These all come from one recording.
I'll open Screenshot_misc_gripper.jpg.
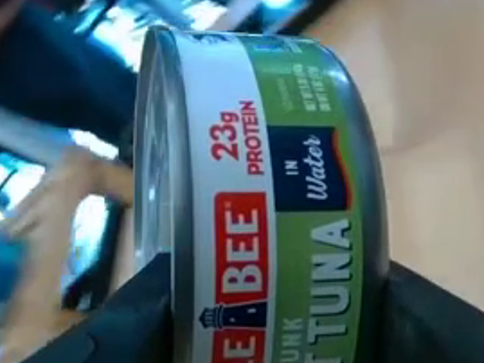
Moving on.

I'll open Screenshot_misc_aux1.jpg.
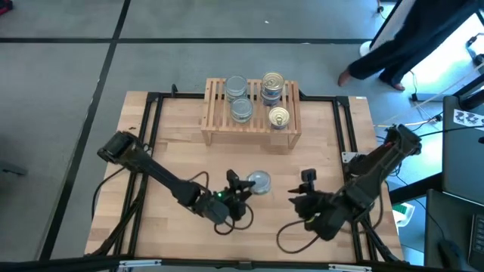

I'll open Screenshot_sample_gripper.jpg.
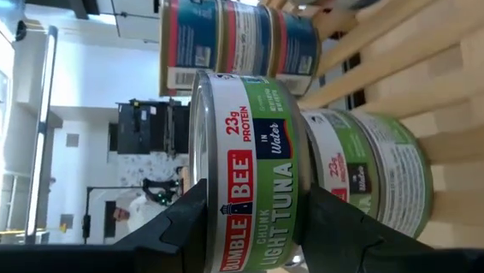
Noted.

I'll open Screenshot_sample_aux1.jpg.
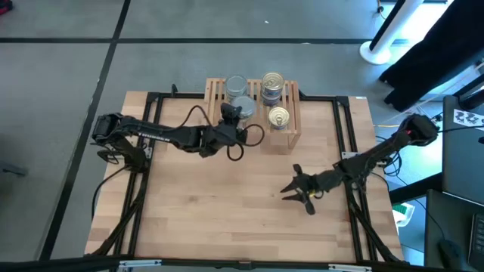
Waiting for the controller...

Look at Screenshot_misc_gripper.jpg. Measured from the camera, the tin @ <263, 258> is three inches away.
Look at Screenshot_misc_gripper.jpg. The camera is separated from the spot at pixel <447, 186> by thirteen inches.
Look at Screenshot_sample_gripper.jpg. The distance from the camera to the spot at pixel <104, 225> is one hundred thirty-four inches.
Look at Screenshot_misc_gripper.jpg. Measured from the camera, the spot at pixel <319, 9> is twenty-one inches away.
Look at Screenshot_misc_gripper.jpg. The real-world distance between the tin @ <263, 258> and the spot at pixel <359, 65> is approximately sixteen inches.
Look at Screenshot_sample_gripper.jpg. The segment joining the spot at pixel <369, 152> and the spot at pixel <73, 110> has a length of one hundred seventy-two inches.
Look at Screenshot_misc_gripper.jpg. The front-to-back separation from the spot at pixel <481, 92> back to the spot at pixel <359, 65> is four inches.
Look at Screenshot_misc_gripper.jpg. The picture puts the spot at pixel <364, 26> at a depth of nineteen inches.
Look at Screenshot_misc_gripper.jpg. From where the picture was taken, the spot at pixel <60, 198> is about fourteen inches away.
